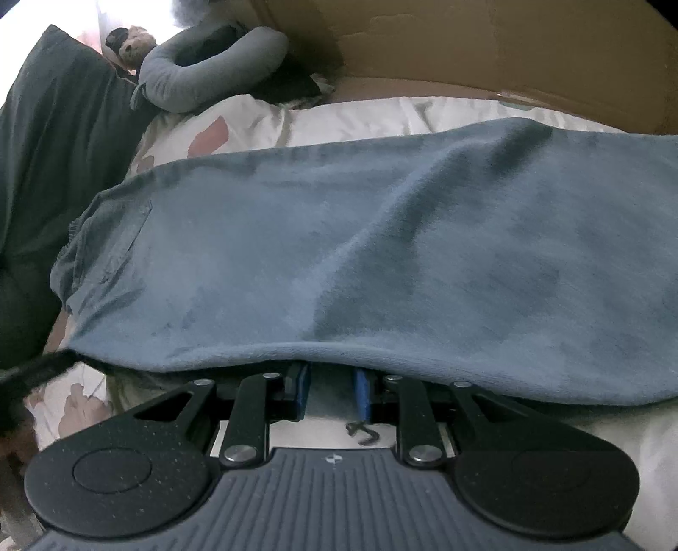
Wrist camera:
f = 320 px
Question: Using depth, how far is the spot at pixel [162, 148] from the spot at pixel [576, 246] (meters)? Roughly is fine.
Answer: 0.53 m

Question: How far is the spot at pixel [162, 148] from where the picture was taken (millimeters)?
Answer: 406 mm

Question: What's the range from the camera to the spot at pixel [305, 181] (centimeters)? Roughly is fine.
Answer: 26 cm

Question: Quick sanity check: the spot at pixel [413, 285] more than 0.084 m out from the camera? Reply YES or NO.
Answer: YES

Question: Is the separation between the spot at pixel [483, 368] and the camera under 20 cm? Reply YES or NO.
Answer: YES

